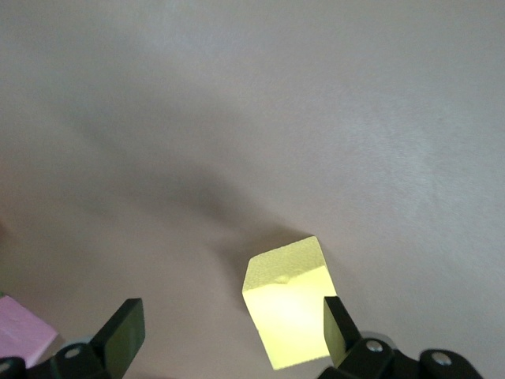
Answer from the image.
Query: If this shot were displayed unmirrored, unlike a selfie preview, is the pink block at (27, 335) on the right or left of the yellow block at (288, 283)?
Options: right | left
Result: left
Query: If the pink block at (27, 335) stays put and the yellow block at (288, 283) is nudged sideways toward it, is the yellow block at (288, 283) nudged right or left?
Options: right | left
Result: left
